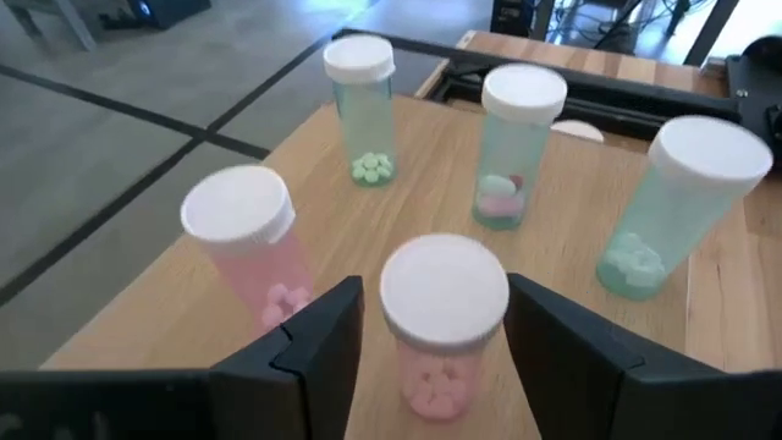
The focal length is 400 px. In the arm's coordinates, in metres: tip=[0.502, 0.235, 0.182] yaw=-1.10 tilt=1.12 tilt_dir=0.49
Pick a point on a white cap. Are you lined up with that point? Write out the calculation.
White cap: pixel (444, 279)
Going straight down, the gripper lands at: (431, 292)
Offset right in the image ≈ 0.002 m
Offset up in the image ≈ -0.011 m, ignoring height (the point only appears above the landing spot because of the viewpoint)
Image right, in the arm's axes = (cos(yaw), sin(yaw)) = (cos(-1.10), sin(-1.10)) = (0.454, -0.891)
Image up, in the arm's axes = (-sin(yaw), cos(yaw)) = (0.891, 0.454)
Move = offset right * image right + offset up * image up = 0.002 * (0.454, -0.891) + (-0.011) * (0.891, 0.454) = (-0.009, -0.007) m
Goal = tip + move = (0.502, 0.235) + (-0.009, -0.007) = (0.493, 0.228) m
Distance to move = sqrt((-0.009)^2 + (-0.007)^2) = 0.011 m
Lined up (within 0.02 m)? 0.011 < 0.02, so yes
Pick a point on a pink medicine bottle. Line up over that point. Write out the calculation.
Pink medicine bottle: pixel (237, 213)
Going straight down, the gripper lands at: (431, 292)
Offset right in the image ≈ -0.047 m
Offset up in the image ≈ 0.007 m
Image right, in the arm's axes = (cos(yaw), sin(yaw)) = (cos(-1.10), sin(-1.10)) = (0.454, -0.891)
Image up, in the arm's axes = (-sin(yaw), cos(yaw)) = (0.891, 0.454)
Move = offset right * image right + offset up * image up = -0.047 * (0.454, -0.891) + 0.007 * (0.891, 0.454) = (-0.015, 0.045) m
Goal = tip + move = (0.502, 0.235) + (-0.015, 0.045) = (0.487, 0.280) m
Distance to move = sqrt((-0.015)^2 + 0.045^2) = 0.047 m
Lined up before moving (within 0.02 m)? 0.047 >= 0.02, so no
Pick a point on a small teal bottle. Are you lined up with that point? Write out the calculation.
Small teal bottle: pixel (359, 55)
Going straight down, the gripper lands at: (431, 292)
Offset right in the image ≈ -0.021 m
Offset up in the image ≈ 0.084 m
Image right, in the arm's axes = (cos(yaw), sin(yaw)) = (cos(-1.10), sin(-1.10)) = (0.454, -0.891)
Image up, in the arm's axes = (-sin(yaw), cos(yaw)) = (0.891, 0.454)
Move = offset right * image right + offset up * image up = -0.021 * (0.454, -0.891) + 0.084 * (0.891, 0.454) = (0.065, 0.057) m
Goal = tip + move = (0.502, 0.235) + (0.065, 0.057) = (0.567, 0.292) m
Distance to move = sqrt(0.065^2 + 0.057^2) = 0.086 m
Lined up (within 0.02 m)? 0.086 >= 0.02, so no
